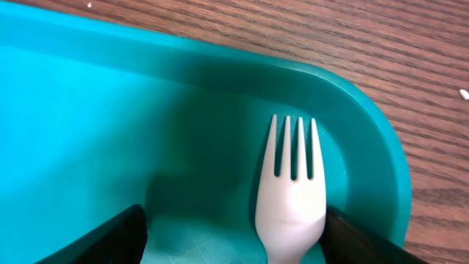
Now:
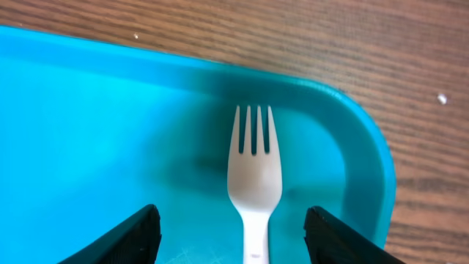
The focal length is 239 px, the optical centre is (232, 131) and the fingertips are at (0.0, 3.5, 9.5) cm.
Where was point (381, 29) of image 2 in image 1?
[396, 5]
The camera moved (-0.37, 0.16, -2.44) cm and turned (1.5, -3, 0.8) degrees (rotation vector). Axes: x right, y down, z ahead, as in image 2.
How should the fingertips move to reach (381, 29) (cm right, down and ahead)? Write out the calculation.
In image 1: (396, 5)
Lens distortion: small
Without the rotation = (396, 5) rotated by (-1.5, 3, -0.8) degrees = (411, 6)
Parallax in x = 411 - 381 = 30 px
Pixels from centre = 411 - 232 = 179 px
Depth = (focal length × move right - pixels from centre × move ahead) / parallax = (239 × (-0.37) - 179 × (-2.44)) / 30 = (-88.43 - (-436.76)) / 30 = 348.33 / 30 = 11.6 cm
Right of the camera = (x - centre x) × depth / focal length = (381 - 232) × 11.6 / 239 = 7.2 cm
Down from the camera = (y - centre y) × depth / focal length = (29 - 131) × 11.6 / 239 = -5.0 cm
From the fingertips = (right, down, depth) - fingertips = (7.2, -5.0, 11.6) - (0.0, 3.5, 9.5) = (7.2, -8.5, 2.1) cm
Between the fingers? no
